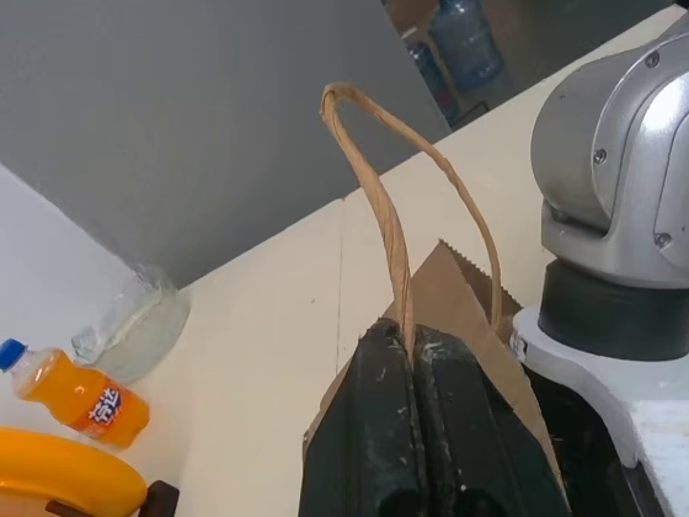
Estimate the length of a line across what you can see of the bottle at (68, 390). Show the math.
True size ≈ 5.3 cm
Opposite edges: (54, 417), (81, 367)
Apparent size = √((81 − 54)² + (417 − 367)²) = 57 px
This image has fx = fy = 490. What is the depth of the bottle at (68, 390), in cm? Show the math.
Distance = focal length × true size ÷ apparent size = 490 × 5.3 ÷ 57 = 45.6 cm
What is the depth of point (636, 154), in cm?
13.3
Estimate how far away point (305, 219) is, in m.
0.627
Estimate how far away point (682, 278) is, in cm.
14.2
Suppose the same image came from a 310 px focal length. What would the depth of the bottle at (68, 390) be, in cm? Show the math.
Distance = focal length × true size ÷ apparent size = 310 × 5.3 ÷ 57 = 28.8 cm
